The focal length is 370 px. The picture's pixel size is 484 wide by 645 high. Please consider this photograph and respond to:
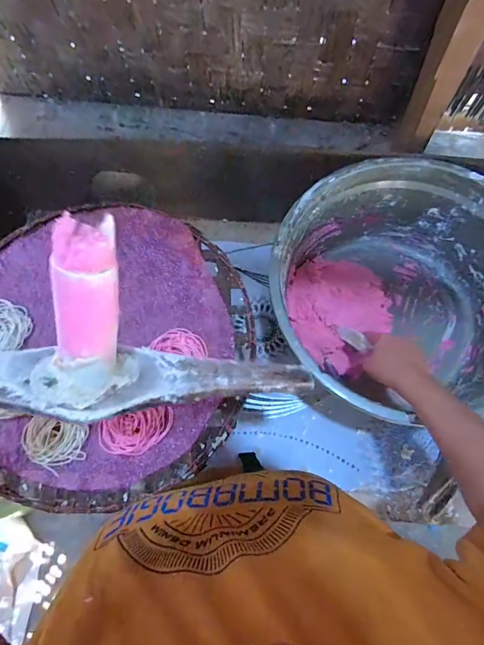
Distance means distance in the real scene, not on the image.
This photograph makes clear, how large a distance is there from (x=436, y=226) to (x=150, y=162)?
0.539 m

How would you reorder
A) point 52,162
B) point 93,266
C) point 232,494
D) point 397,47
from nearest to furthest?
1. point 93,266
2. point 232,494
3. point 397,47
4. point 52,162

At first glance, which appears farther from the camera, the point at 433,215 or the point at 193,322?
the point at 433,215

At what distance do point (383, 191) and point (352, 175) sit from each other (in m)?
0.086

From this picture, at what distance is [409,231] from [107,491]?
0.668 metres

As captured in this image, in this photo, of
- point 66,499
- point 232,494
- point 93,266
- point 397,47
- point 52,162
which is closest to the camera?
point 93,266

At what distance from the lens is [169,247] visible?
0.506 meters

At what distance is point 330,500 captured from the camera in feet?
1.041

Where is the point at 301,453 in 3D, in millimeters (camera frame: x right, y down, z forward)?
(100, 222, 599)

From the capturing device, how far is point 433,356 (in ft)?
2.143

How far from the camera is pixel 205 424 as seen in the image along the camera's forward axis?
42.2 centimetres

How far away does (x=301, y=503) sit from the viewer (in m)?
0.306

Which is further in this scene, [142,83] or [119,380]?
[142,83]

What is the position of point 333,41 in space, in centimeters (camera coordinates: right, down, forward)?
(14.0, -42.4, 58.9)

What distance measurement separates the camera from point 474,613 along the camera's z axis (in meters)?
0.190

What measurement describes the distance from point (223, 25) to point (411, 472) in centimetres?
75.7

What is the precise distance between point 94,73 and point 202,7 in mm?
250

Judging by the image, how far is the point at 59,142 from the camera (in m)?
0.647

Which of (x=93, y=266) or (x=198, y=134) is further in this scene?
(x=198, y=134)

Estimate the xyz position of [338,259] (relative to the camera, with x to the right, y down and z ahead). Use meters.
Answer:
(0.190, -0.119, 0.723)

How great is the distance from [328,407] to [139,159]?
1.850 ft

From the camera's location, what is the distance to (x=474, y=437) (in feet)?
1.186

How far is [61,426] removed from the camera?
0.425 meters
